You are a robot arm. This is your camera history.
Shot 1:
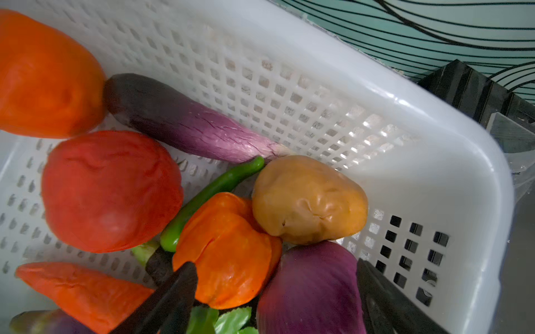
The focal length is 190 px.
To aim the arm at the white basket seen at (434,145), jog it nine centimetres right and five centimetres up.
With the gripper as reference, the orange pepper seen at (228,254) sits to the left.
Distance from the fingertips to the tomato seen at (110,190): ten centimetres.
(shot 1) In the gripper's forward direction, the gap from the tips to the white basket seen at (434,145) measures three centimetres.
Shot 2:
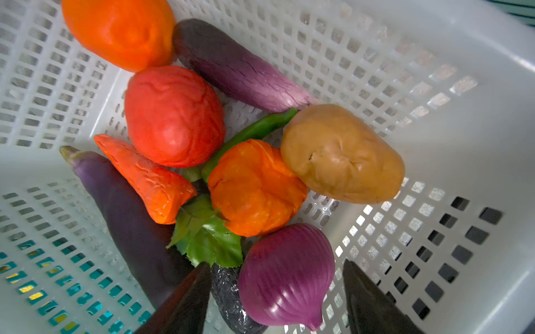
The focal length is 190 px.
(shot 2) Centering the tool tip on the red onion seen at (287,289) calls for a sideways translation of one centimetre right.
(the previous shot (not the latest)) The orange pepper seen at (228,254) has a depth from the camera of eleven centimetres.
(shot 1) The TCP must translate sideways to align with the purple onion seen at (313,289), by two centimetres right.
